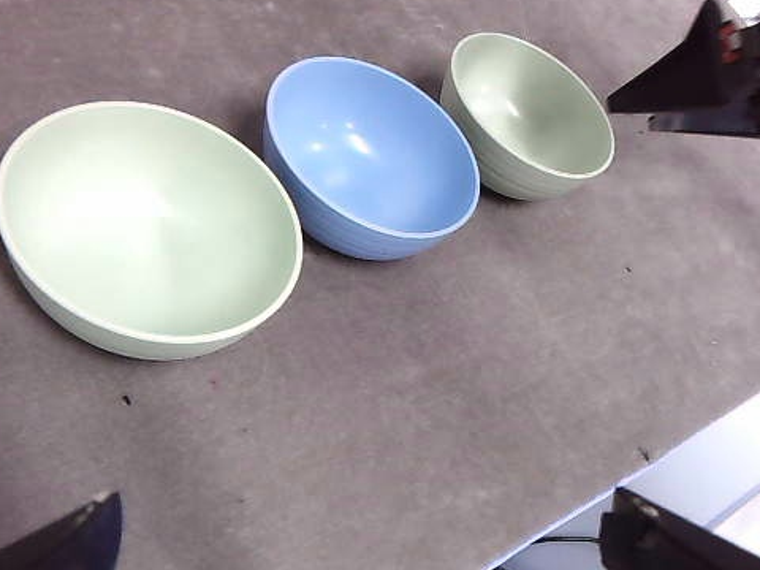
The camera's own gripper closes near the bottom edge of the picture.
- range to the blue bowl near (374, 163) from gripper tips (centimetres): 39.9
